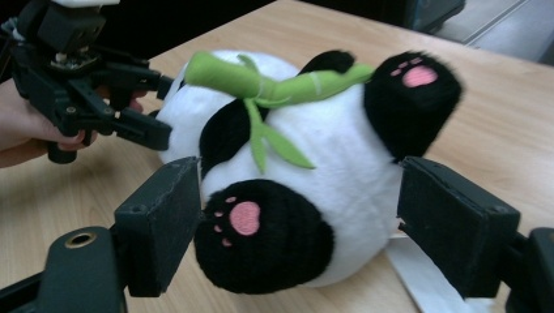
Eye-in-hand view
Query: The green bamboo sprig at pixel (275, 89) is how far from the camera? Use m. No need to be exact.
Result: It's roughly 0.16 metres from the lens.
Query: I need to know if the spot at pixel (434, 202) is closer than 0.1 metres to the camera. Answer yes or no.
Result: yes
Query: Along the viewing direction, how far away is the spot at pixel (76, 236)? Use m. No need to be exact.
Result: About 0.06 metres from the camera.
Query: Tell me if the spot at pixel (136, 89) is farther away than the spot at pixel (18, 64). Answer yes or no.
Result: yes
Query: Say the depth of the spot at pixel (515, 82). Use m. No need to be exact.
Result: Approximately 0.30 metres.
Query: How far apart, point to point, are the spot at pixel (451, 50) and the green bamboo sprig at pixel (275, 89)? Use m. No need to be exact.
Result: 0.32 metres or so.
